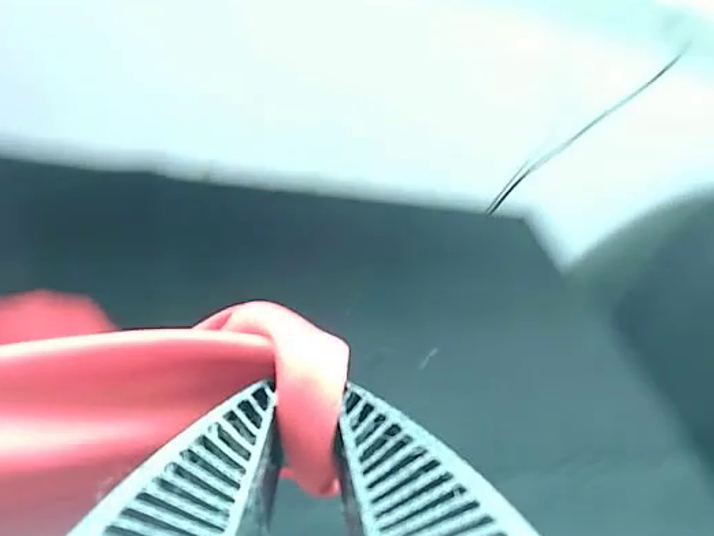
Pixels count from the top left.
distance from camera to pixel <392, 13>? A rough figure will do.
=> 19 inches
When you look at this picture and think about how far things are from the camera, which would you say is nearer, pixel <151, 158> or pixel <614, 169>?
=> pixel <151, 158>
For this image, determine the depth of pixel <29, 198>. A rough figure will do.
=> 18 inches
Please compute the straight-line distance between pixel <118, 62> and pixel <392, 13>. A rough figure will do.
=> 8 inches
